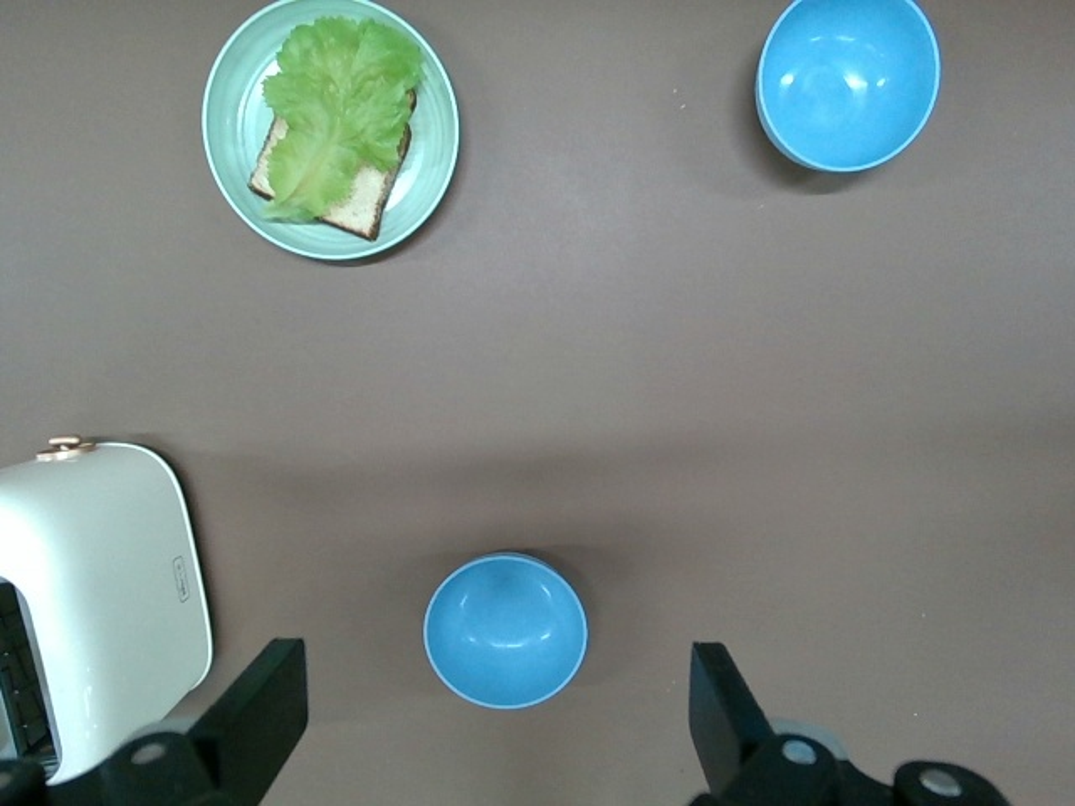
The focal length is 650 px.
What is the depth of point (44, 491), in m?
0.446
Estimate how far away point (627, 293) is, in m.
0.546
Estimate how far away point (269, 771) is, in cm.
13.0
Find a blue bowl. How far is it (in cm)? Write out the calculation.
Pixel: (503, 632)
Edges: (449, 576), (562, 689)
Span in the image = √((562 - 449)² + (689 - 576)²) = 160 px
Physical span ≈ 13.1 cm
Distance from the camera = focal length × physical span / span in the image = 650 × 13.1 / 160 = 53.2 cm
